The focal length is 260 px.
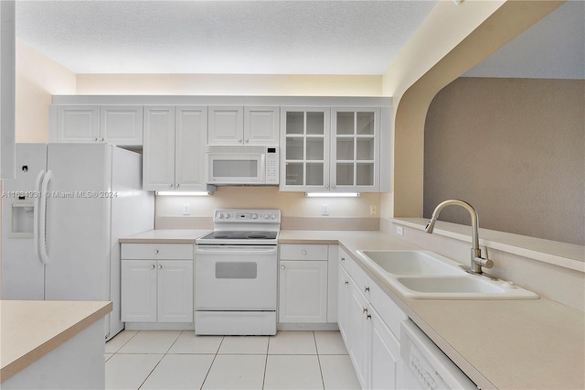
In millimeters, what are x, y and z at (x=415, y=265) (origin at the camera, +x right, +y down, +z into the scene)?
(836, 481, 1763)

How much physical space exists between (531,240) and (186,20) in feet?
8.70

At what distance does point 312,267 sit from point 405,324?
1.49 m

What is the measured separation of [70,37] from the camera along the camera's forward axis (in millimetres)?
2254

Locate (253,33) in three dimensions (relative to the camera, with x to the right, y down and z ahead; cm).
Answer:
(-33, -136, 218)

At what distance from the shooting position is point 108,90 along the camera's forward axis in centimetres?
294

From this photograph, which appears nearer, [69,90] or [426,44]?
[426,44]

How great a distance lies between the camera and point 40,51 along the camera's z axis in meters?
2.48

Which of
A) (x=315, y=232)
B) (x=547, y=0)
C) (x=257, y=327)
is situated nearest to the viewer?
(x=547, y=0)

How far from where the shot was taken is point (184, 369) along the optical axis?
1915mm

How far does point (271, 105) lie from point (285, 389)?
2.40 m

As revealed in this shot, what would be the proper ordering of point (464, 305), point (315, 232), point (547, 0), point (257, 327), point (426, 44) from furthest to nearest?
point (315, 232), point (257, 327), point (426, 44), point (547, 0), point (464, 305)

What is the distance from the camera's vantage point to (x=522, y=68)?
2561mm

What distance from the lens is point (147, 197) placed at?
110 inches

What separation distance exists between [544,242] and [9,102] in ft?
6.22

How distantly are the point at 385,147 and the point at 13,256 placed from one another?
3.38m

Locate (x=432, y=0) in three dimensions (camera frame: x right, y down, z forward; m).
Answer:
(0.97, -1.35, 1.80)

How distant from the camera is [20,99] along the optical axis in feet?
7.82

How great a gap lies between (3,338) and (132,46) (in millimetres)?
2541

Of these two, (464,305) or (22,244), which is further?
(22,244)

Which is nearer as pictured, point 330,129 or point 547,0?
point 547,0

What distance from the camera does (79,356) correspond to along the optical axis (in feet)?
2.59

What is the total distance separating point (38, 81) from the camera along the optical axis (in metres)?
2.54
